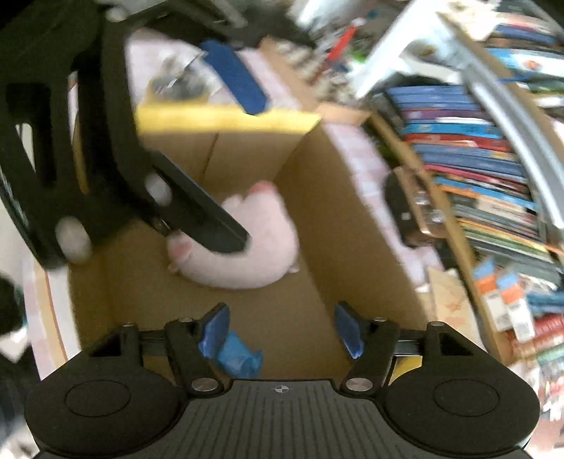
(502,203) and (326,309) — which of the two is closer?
(326,309)

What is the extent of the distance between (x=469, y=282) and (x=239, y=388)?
1.671 feet

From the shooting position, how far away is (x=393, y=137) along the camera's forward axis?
0.49m

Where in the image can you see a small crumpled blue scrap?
(240, 357)

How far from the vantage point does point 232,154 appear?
0.23 meters

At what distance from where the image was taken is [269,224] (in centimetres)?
20.0

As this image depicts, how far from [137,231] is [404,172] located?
0.40 m

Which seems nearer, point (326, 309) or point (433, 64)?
point (326, 309)

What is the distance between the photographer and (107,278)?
187 mm

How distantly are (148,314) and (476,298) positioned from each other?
52.2 cm

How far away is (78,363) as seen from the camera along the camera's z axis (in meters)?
0.05

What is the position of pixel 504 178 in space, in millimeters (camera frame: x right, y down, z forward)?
(421, -126, 359)

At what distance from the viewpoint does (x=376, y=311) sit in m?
0.21

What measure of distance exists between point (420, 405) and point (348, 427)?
17 millimetres

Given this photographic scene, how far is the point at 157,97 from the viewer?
0.851ft

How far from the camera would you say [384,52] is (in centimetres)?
40.6

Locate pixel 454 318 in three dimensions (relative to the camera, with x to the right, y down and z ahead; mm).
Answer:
(288, 124, 363)

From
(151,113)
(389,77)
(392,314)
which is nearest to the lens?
(151,113)
